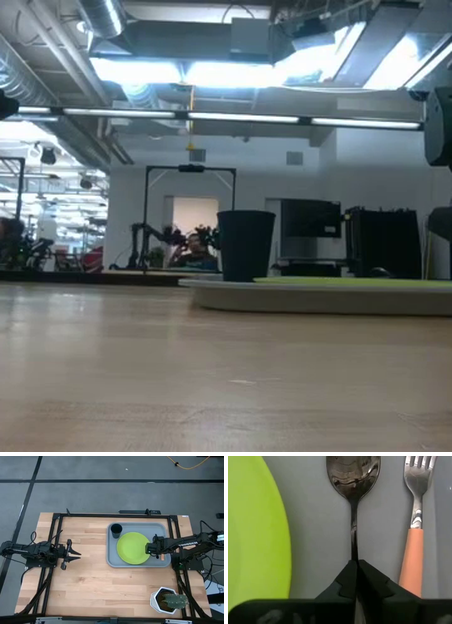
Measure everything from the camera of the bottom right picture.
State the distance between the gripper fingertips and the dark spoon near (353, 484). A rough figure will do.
approximately 6 cm

